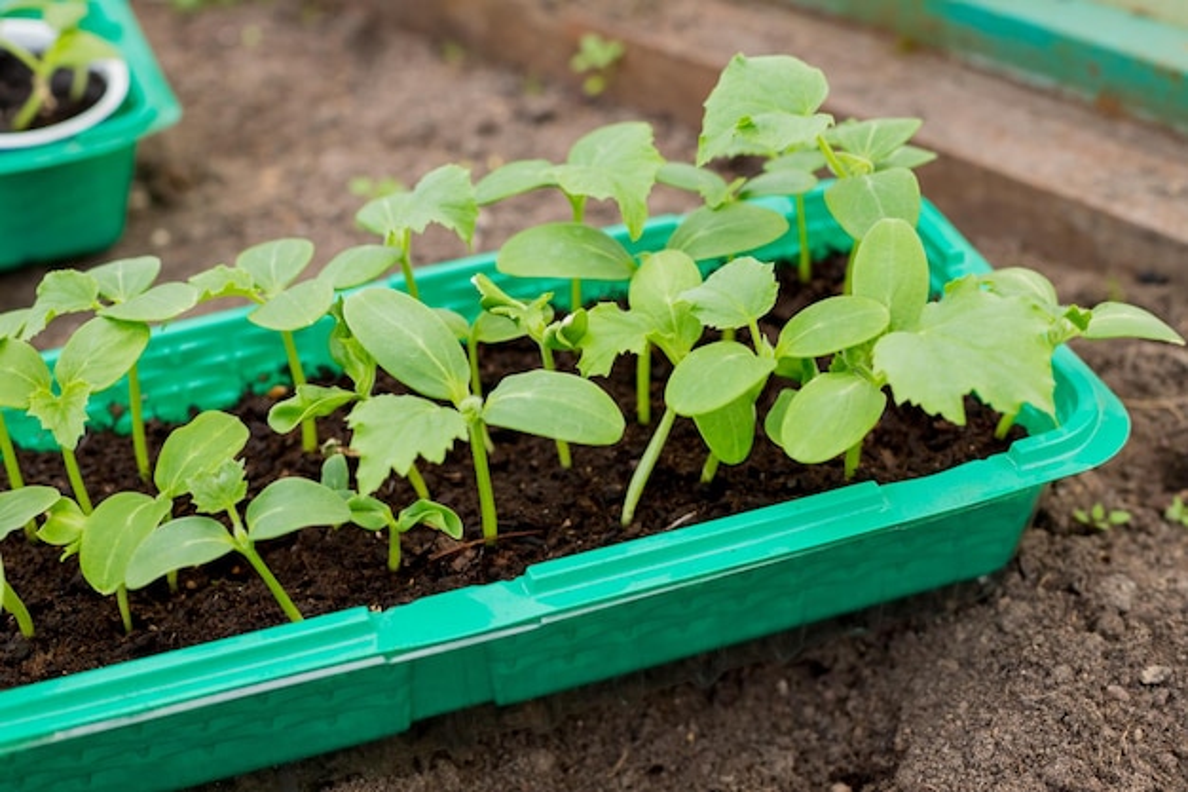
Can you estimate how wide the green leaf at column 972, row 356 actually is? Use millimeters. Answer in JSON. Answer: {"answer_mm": 48}
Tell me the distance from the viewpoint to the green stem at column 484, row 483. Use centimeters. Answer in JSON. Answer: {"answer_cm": 60.9}
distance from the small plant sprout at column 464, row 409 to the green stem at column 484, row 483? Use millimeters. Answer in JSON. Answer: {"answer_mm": 42}
